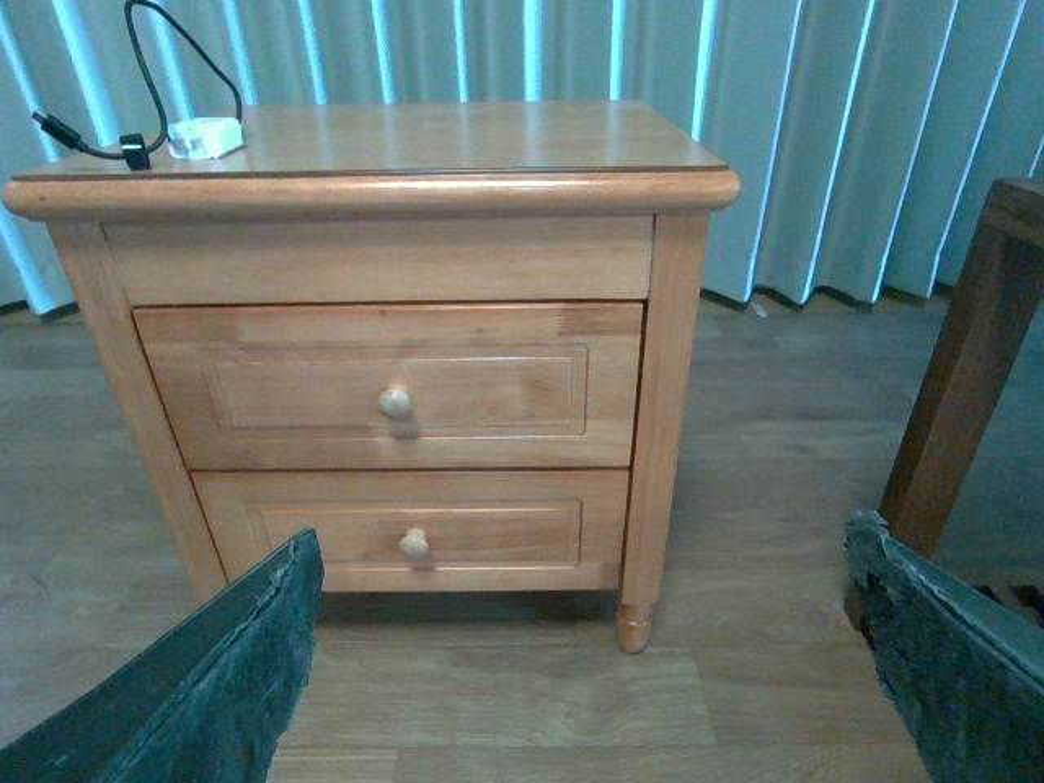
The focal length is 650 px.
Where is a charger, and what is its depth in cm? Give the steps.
Location: (204, 137)
Edges: (169, 140), (241, 137)
Size in pixels = sqrt((241 - 169)**2 + (140 - 137)**2) = 72 px
Physical size ~ 5.0 cm
Depth = focal length * physical size / size in pixels = 650 * 5.0 / 72 = 45.1 cm
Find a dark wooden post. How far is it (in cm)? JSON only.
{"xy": [963, 376], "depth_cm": 54.2}
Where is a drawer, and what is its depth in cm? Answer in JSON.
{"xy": [491, 393], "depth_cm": 50.1}
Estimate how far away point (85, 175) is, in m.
0.42
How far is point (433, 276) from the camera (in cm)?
45.2
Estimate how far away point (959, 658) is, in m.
0.07
